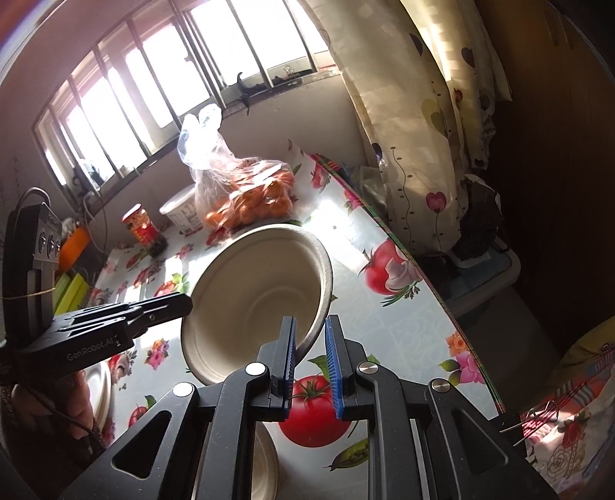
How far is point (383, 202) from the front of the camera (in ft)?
1.76

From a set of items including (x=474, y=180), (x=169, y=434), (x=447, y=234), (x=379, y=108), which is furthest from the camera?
(x=474, y=180)

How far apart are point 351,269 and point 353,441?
185 millimetres

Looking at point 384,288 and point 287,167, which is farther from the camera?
point 287,167

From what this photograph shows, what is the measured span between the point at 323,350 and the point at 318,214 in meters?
0.23

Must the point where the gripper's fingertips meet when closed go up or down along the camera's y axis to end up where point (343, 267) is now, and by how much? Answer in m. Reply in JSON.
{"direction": "up", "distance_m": 0.030}

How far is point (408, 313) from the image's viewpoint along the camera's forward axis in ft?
0.67

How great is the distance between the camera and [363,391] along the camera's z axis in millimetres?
72

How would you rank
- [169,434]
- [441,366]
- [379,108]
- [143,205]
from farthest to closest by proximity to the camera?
[143,205]
[379,108]
[441,366]
[169,434]

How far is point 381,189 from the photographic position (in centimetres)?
58.7

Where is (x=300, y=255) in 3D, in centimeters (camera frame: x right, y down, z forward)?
(-0.5, -0.5, 18.2)

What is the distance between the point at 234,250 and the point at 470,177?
2.321 feet

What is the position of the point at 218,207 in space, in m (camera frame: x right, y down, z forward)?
(-0.177, -0.108, 0.442)

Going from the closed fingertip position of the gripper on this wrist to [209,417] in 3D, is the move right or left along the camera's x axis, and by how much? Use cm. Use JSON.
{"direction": "left", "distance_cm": 3.4}

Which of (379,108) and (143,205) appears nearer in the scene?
(379,108)

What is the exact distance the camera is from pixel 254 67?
525mm

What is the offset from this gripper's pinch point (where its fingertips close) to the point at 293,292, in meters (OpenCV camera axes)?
(-0.012, -0.011, 0.064)

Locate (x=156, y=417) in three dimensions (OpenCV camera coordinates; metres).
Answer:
(-0.047, 0.049, 0.050)

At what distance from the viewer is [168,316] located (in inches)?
6.02

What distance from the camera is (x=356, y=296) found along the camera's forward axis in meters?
0.24

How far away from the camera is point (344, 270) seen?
27.7cm

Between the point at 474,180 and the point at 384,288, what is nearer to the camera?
the point at 384,288

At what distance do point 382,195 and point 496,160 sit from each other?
0.47 metres

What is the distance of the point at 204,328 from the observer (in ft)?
0.58

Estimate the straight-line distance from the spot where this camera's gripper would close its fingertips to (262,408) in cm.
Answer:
6.6

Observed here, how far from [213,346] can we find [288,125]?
609 millimetres

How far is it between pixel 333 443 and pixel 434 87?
1.792 feet
